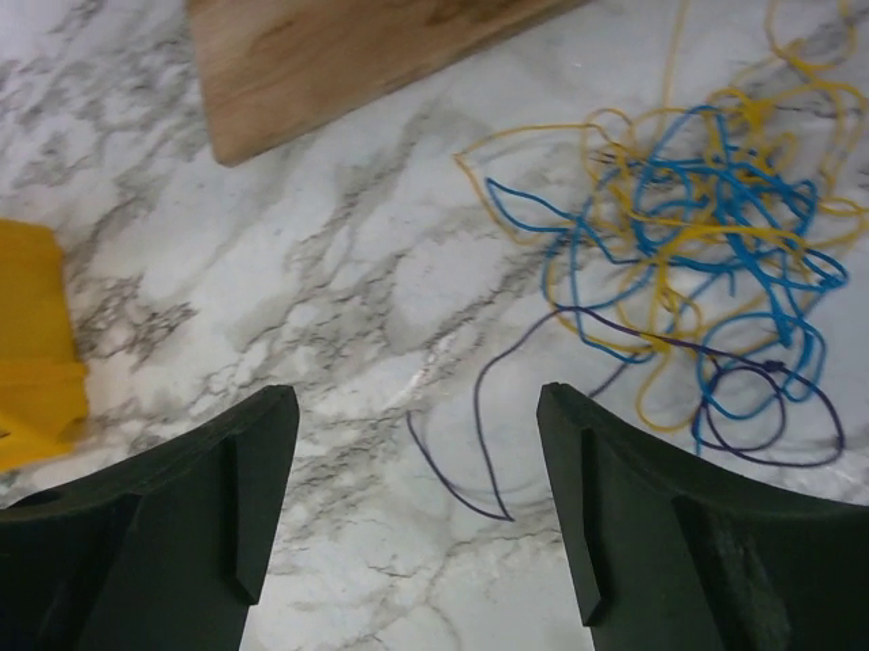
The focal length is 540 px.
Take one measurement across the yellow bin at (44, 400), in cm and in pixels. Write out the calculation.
Physical size ~ 16.7 cm
Opposite edges: (44, 228), (44, 457)
Apparent size = 457 - 228 = 229 px
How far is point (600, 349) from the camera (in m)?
0.251
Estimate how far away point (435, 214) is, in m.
0.283
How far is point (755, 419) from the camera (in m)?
0.227
